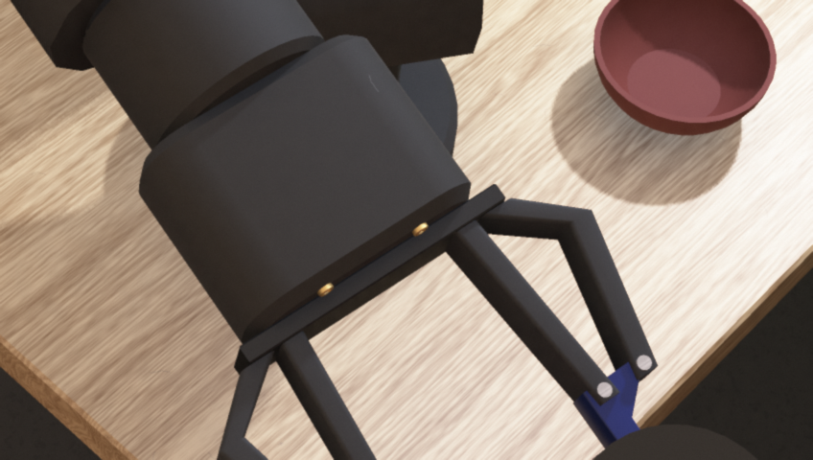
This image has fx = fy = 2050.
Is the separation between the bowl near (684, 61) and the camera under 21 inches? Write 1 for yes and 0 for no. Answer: 0
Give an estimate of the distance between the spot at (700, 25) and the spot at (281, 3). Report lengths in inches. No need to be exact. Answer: 17 inches
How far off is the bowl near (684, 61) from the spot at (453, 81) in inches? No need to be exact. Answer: 5 inches
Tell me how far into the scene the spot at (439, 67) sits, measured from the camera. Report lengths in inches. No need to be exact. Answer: 38 inches
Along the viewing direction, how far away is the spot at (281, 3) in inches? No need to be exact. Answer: 24 inches
